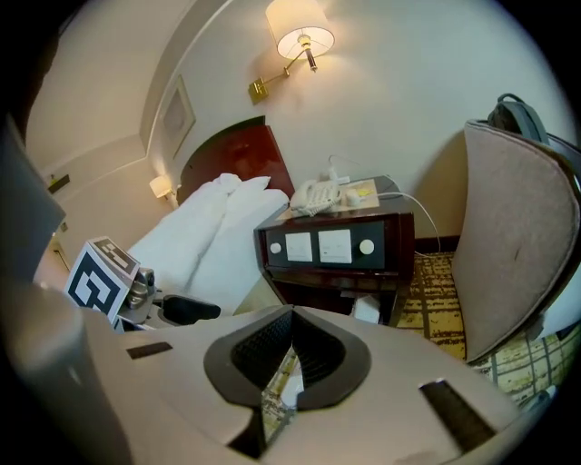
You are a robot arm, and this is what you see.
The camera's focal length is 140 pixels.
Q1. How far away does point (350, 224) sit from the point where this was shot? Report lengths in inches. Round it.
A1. Approx. 13 inches

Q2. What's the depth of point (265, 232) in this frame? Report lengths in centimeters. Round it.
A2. Approx. 50 centimeters

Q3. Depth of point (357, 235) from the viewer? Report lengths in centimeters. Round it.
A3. Approx. 33 centimeters

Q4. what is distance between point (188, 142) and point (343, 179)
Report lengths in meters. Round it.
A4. Approx. 1.50 meters

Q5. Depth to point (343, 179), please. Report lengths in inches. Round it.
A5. Approx. 25 inches

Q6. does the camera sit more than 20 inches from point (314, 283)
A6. No

